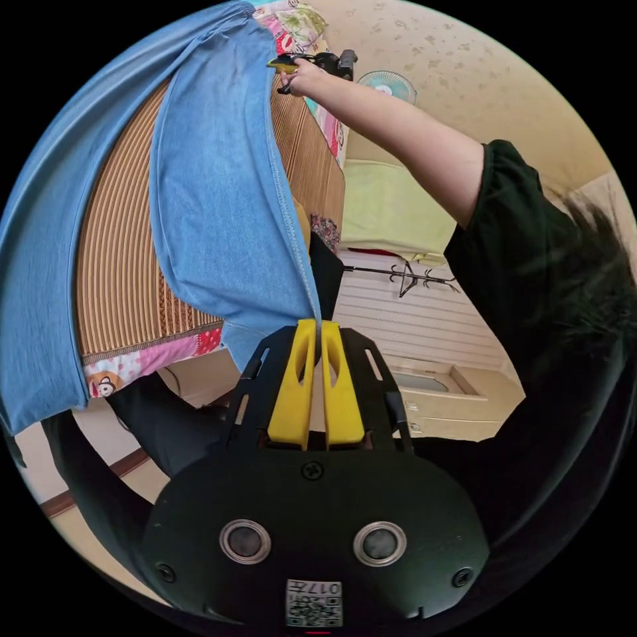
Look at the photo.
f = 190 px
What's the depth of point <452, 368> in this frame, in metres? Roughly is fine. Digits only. 2.4
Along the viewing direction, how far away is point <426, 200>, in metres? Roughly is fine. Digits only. 1.8
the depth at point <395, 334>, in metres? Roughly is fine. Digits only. 2.6
